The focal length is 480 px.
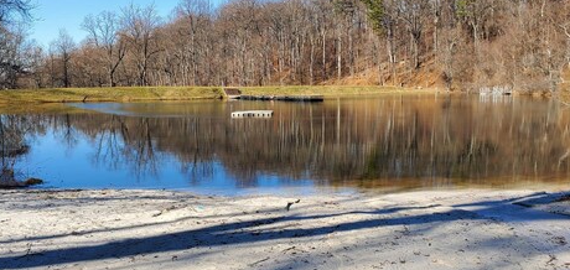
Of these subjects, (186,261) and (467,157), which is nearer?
(186,261)

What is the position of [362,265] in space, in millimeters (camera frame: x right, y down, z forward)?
(827, 1401, 5064)

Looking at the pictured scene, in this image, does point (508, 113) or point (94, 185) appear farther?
point (508, 113)

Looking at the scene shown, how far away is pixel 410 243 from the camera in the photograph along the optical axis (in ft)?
19.1

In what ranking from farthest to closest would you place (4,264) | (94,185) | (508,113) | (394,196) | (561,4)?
(561,4)
(508,113)
(94,185)
(394,196)
(4,264)

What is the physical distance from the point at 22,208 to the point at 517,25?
2445 inches

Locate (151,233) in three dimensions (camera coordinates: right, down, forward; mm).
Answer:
(-1743, 1289, 6133)

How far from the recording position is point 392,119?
1208 inches

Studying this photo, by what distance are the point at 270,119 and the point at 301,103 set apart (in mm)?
18339

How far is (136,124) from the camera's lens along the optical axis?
30.6 meters

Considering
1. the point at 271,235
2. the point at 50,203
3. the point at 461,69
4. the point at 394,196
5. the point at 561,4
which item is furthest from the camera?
the point at 461,69

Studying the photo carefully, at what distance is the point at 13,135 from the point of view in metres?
26.3

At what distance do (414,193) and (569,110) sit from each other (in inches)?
1112

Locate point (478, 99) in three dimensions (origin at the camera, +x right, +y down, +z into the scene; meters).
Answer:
(19.87, -3.59, 49.43)

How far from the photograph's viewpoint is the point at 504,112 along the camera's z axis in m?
34.4

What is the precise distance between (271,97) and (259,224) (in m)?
52.5

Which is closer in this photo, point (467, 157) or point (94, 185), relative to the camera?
point (94, 185)

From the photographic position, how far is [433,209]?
316 inches

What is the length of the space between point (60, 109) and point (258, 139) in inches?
1268

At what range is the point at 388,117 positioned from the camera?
1277 inches

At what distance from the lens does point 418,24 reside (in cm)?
7937

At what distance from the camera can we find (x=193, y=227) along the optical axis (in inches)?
255

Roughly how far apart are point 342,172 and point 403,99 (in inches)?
1548
